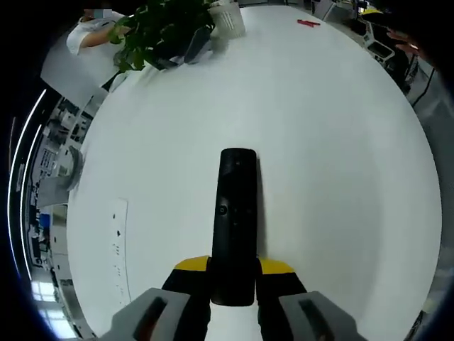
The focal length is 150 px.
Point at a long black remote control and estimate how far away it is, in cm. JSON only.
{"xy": [234, 255], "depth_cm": 10.5}
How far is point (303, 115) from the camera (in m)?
0.164
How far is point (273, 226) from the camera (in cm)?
14.1
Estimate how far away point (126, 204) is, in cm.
20.3
